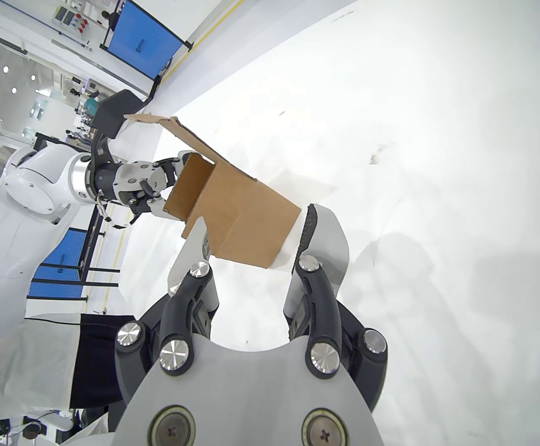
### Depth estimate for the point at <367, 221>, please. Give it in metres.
0.175 metres

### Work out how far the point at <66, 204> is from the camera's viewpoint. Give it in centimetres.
31.0 centimetres

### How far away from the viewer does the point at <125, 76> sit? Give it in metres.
3.610 metres

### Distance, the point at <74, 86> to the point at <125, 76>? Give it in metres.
1.072 metres

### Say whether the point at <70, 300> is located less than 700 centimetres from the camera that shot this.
Yep

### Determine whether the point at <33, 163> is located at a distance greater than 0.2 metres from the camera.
Yep

